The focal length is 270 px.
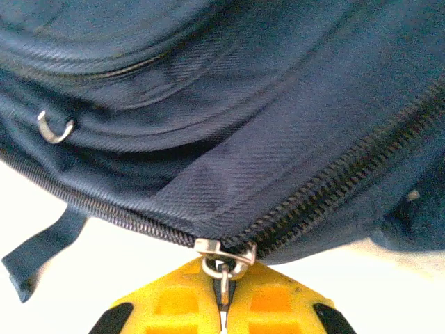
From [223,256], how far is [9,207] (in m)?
0.239

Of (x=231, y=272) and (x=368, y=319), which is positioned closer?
(x=231, y=272)

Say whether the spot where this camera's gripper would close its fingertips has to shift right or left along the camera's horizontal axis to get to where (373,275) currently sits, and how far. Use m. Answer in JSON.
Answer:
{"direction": "right", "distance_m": 0.081}

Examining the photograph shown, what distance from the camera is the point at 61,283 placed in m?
0.208

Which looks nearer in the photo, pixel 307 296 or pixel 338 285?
pixel 307 296

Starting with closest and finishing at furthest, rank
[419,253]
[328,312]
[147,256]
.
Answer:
[328,312]
[419,253]
[147,256]

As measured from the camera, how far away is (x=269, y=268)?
80 millimetres

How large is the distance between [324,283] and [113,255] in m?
0.142

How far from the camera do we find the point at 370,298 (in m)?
0.145

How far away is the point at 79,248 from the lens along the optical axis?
0.677 ft

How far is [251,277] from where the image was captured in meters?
0.077

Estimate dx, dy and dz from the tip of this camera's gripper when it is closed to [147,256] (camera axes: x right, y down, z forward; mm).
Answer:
(-52, 24, 93)

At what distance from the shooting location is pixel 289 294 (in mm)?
67

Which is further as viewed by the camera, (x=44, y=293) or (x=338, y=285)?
(x=44, y=293)

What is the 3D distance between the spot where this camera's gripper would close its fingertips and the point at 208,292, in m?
0.026

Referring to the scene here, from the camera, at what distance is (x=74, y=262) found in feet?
0.676

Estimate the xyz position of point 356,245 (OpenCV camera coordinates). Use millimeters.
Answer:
(74, 42, 150)

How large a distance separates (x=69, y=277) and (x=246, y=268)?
183 mm

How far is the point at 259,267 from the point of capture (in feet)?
0.267

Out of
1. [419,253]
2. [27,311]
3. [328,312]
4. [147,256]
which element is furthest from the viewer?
[27,311]

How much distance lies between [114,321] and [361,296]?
0.138 meters

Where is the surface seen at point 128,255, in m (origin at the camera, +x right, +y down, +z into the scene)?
(-0.066, 0.060, 0.191)

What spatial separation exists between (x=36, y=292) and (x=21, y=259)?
0.030m

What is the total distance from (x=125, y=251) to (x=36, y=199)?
97mm

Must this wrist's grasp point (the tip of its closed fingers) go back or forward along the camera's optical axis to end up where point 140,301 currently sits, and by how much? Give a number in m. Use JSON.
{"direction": "back", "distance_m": 0.029}

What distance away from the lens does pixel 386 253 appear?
14.6 centimetres

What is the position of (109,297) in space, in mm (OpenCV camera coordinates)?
(-81, 91, 194)
